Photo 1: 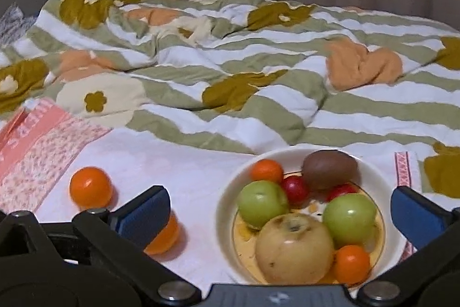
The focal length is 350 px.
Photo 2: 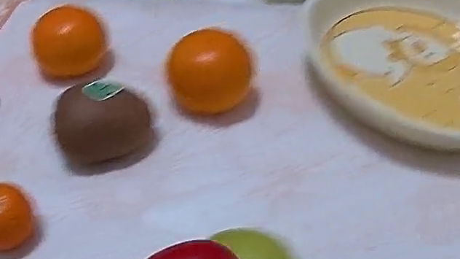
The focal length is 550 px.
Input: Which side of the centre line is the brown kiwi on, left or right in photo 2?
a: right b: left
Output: b
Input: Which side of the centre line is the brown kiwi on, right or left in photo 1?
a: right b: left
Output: a
